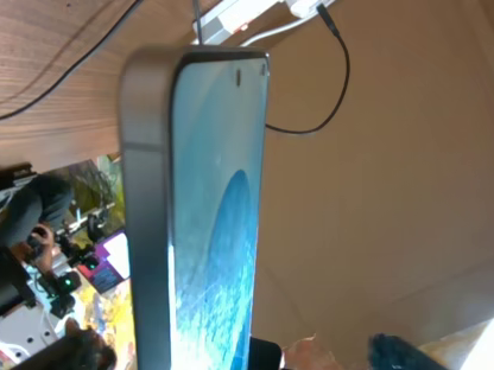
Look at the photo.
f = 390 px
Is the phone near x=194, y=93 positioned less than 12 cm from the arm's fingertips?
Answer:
Yes
